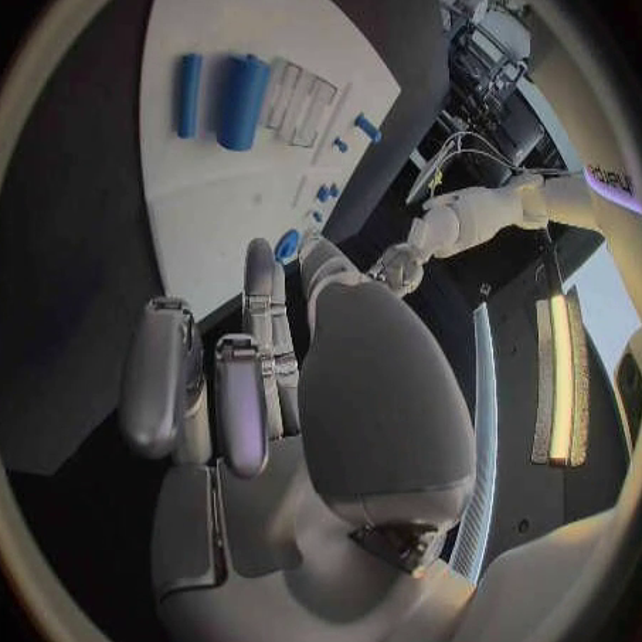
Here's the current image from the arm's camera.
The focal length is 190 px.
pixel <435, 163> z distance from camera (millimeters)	1150
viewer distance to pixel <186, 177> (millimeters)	124
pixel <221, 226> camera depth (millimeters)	199
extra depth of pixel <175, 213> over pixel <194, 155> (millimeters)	20
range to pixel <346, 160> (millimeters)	311
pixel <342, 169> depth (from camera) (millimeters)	324
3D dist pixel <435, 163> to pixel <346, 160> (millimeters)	1416
